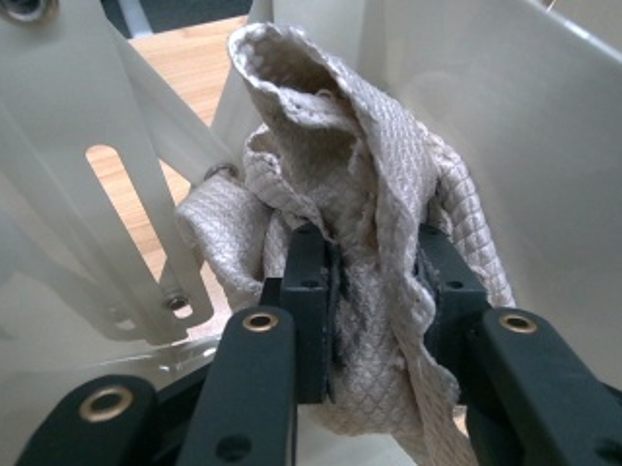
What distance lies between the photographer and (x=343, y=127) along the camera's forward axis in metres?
0.085

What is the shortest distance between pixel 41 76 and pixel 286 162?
0.159ft

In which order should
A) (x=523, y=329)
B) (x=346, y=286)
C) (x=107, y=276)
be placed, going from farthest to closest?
(x=107, y=276)
(x=346, y=286)
(x=523, y=329)

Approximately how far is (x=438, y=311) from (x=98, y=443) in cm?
5.5

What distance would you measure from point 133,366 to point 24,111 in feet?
0.417

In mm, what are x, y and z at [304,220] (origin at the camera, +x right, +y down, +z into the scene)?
(-1, -3, 95)

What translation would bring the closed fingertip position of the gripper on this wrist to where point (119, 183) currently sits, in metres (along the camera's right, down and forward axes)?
(-0.119, -0.035, 0.122)

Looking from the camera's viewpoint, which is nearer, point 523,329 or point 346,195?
point 523,329

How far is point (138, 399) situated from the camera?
0.057 metres

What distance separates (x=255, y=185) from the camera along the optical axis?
0.323 feet

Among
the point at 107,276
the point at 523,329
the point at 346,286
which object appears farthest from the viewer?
the point at 107,276

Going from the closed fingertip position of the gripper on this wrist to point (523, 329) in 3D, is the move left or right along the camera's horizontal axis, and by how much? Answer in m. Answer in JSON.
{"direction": "right", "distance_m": 0.022}

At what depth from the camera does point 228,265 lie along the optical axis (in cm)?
9.7

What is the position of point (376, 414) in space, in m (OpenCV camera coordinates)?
(0.013, 0.035, 0.082)

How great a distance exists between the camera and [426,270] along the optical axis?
8.1 centimetres

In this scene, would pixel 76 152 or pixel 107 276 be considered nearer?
pixel 76 152

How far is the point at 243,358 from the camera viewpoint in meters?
0.061

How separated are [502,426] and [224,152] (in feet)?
0.253

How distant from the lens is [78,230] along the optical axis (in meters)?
0.115

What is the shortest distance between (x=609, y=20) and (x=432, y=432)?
13.9 centimetres

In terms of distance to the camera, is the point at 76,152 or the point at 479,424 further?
the point at 76,152

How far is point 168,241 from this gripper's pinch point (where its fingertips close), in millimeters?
59

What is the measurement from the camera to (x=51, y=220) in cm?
10.9

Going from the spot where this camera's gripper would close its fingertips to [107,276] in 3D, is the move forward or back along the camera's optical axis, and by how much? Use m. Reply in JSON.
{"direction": "forward", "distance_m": 0.022}

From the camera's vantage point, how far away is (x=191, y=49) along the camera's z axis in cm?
30.8

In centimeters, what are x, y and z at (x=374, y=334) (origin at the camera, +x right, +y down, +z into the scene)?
(1.2, 2.0, 8.2)

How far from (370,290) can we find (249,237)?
0.106 feet
